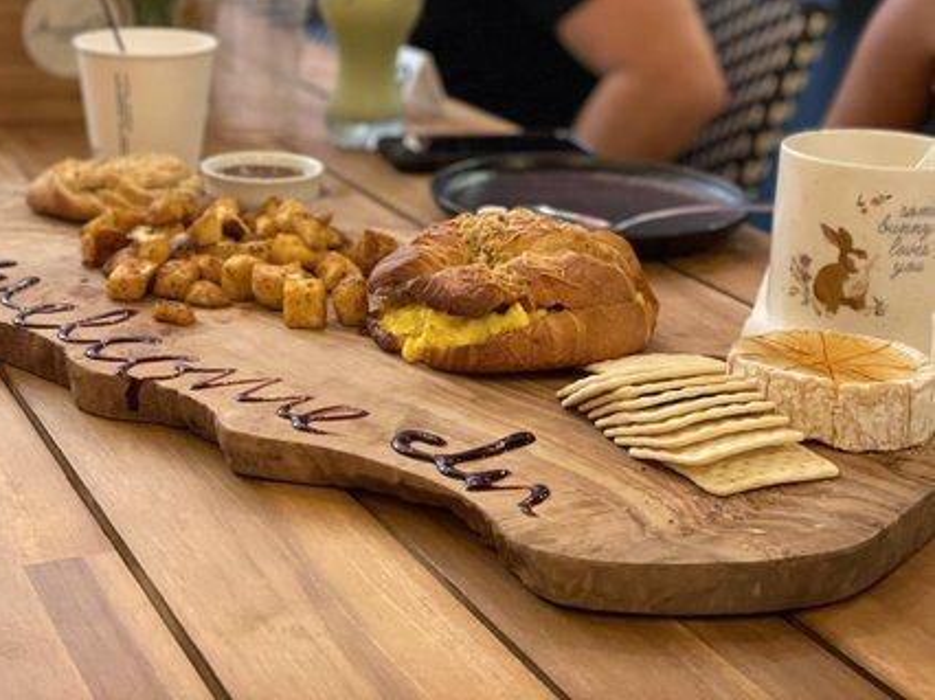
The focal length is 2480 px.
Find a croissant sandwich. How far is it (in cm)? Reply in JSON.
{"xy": [510, 295], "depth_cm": 122.3}
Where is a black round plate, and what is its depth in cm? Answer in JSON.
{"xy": [598, 194], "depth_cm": 151.0}
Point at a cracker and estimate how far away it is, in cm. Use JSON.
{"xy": [703, 431], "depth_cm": 113.8}
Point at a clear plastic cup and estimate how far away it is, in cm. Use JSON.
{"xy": [257, 40], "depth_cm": 171.3}
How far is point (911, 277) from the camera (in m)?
1.22
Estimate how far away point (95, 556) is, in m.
1.11
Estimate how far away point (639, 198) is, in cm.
150.5
